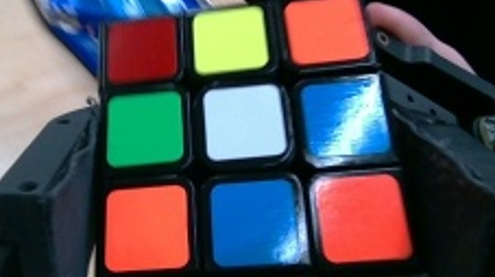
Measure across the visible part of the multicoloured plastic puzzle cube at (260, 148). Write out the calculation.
True span ≈ 5.5 cm
Edges: (99, 172), (389, 130)
Span in pixels = √((389 - 99)² + (172 - 130)²) = 293 px
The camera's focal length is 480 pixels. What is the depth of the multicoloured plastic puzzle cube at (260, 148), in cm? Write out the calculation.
Depth = focal length · true span / span in pixels = 480 · 5.5 / 293 = 9.0 cm
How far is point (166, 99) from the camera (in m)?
0.095
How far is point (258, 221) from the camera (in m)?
0.084
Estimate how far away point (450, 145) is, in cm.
7.9
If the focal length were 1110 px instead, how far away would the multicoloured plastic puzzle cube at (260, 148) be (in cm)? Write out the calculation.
Depth = focal length · true span / span in pixels = 1110 · 5.5 / 293 = 20.8 cm
